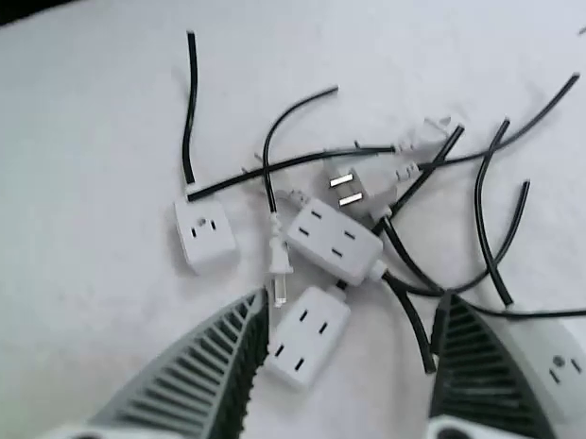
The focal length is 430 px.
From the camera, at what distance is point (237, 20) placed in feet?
1.151

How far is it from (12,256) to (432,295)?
0.262 m

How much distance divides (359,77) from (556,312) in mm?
193

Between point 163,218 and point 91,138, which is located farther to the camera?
point 91,138

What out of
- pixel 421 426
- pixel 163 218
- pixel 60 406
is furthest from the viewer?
pixel 163 218

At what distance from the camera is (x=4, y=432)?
9.16 inches

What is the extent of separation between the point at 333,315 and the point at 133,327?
117 millimetres

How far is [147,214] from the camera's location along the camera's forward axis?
0.915 ft

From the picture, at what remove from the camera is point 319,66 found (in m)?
0.316

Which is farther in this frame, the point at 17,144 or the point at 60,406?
the point at 17,144

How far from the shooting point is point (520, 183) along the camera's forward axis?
255 mm

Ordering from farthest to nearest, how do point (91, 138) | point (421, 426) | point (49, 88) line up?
1. point (49, 88)
2. point (91, 138)
3. point (421, 426)

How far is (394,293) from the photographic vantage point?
23.6 cm

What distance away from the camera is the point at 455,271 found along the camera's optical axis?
238 millimetres

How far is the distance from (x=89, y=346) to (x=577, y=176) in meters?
0.302

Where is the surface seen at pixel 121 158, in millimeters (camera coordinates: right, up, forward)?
(-121, 43, 302)

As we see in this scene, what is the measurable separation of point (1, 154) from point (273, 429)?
0.278 meters

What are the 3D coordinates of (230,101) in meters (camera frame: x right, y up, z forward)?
(-0.046, 0.086, 0.312)

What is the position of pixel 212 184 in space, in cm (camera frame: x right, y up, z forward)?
(-5.0, 2.2, 26.6)

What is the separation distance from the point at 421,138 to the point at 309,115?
0.261ft

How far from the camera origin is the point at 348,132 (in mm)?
287

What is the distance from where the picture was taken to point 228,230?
0.831 ft
